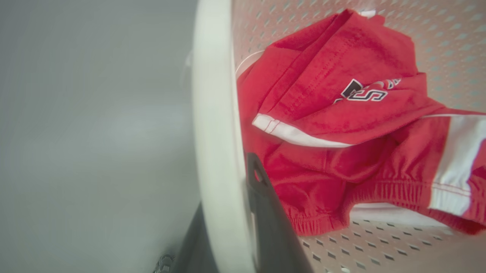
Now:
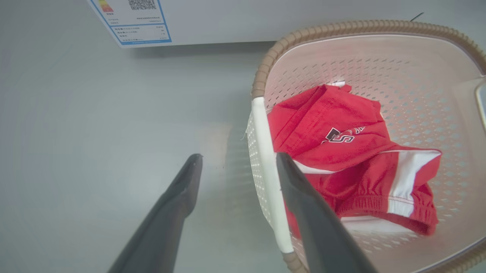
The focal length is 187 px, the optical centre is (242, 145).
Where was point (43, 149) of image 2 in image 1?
[64, 31]
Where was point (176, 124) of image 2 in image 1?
[170, 17]
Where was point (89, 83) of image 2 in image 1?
out of view
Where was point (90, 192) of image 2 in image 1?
[105, 66]
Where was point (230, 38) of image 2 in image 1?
out of view
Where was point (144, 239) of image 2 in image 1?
on the gripper
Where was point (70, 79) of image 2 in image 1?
out of view
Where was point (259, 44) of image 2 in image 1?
out of view
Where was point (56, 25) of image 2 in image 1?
out of view
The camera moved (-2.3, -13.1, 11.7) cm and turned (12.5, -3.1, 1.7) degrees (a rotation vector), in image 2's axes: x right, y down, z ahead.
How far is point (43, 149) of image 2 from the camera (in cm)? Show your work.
Match in image 1: (64, 31)
Lens distortion: too large to triangulate
Depth by eye ≈ 25.9 cm
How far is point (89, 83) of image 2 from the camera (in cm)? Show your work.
Match in image 1: out of view, so can't triangulate
Depth by eye ≈ 28.0 cm
